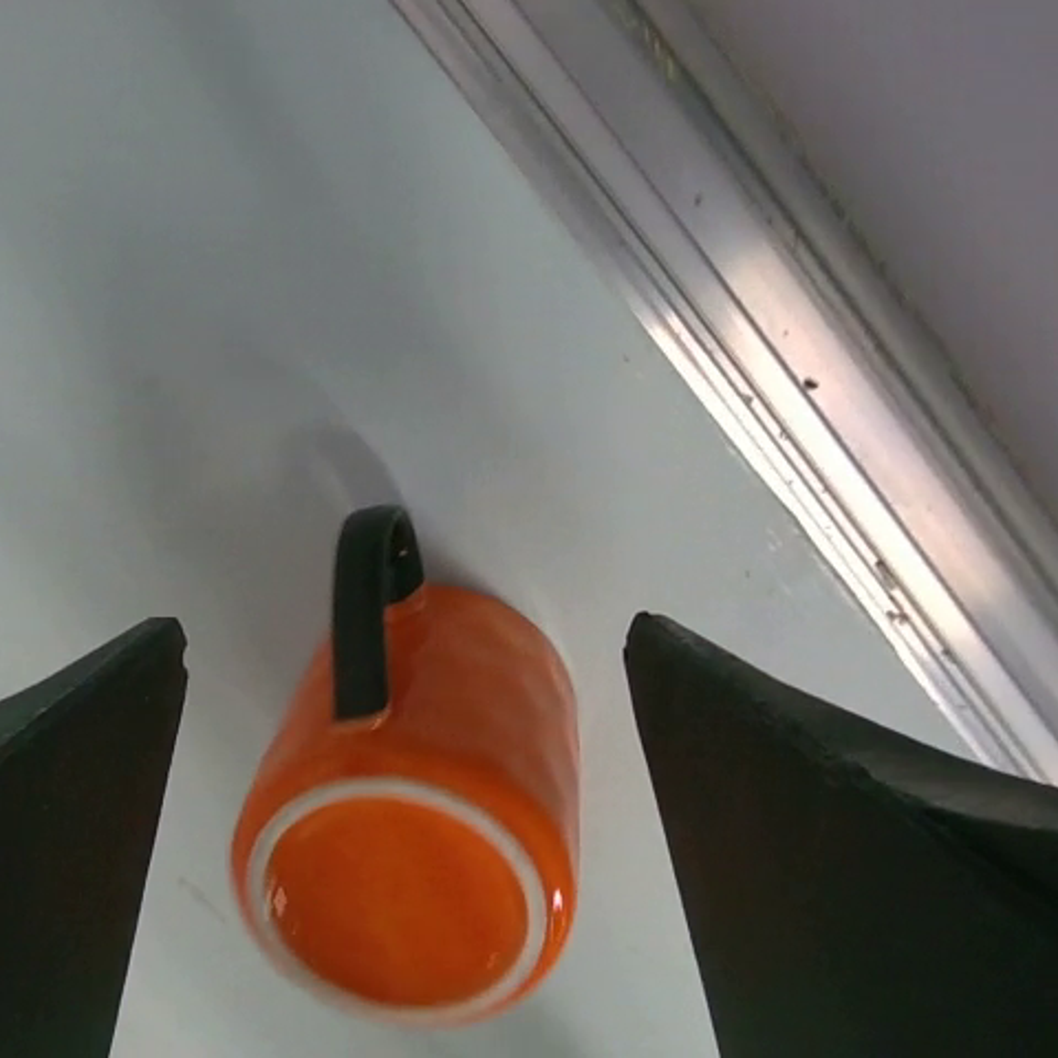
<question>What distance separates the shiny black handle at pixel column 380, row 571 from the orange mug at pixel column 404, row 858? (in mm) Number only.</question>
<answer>66</answer>
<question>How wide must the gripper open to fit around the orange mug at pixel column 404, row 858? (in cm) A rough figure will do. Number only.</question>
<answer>7</answer>
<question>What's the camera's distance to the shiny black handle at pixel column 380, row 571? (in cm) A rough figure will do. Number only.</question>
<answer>21</answer>
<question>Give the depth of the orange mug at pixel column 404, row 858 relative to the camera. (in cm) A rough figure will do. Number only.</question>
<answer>19</answer>
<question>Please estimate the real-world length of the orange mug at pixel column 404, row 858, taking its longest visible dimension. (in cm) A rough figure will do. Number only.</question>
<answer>11</answer>
